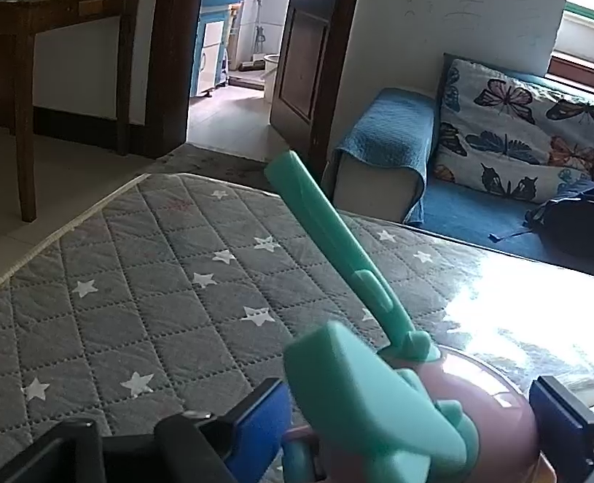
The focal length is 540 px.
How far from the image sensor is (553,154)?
5.824 feet

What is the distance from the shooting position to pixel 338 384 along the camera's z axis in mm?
82

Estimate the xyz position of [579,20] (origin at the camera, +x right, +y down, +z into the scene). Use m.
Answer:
(1.364, -1.141, 2.308)

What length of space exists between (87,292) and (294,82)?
8.888 feet

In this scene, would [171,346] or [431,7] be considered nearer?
[171,346]

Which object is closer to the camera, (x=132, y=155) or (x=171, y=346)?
(x=171, y=346)

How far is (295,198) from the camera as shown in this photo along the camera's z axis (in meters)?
0.115

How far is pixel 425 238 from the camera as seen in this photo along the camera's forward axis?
0.654 meters

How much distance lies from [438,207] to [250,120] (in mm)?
2053

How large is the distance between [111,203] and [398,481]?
620mm

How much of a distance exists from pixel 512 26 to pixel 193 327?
6.478 ft

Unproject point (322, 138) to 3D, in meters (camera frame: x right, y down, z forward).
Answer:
(0.107, -0.460, 2.428)

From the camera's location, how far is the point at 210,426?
0.107m

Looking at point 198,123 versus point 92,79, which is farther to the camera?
point 198,123

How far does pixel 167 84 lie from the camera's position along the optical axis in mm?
2620

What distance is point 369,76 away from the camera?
220.3 cm

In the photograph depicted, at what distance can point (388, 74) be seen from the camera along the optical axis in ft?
7.112

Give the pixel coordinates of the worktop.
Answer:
(95, 306)

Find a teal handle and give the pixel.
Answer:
(340, 252)
